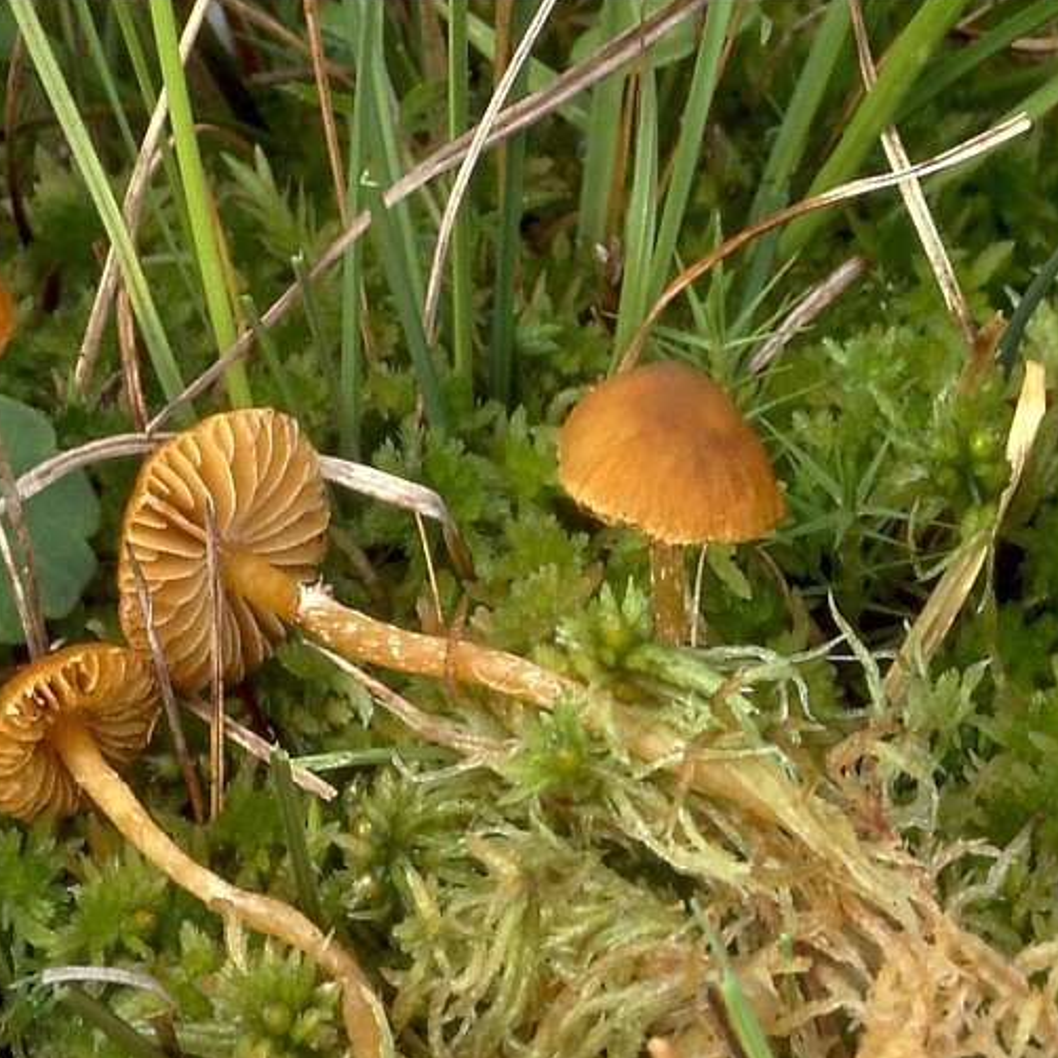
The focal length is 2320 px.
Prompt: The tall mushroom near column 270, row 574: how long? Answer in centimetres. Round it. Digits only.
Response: 7

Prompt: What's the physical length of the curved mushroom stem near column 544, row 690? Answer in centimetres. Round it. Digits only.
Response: 6

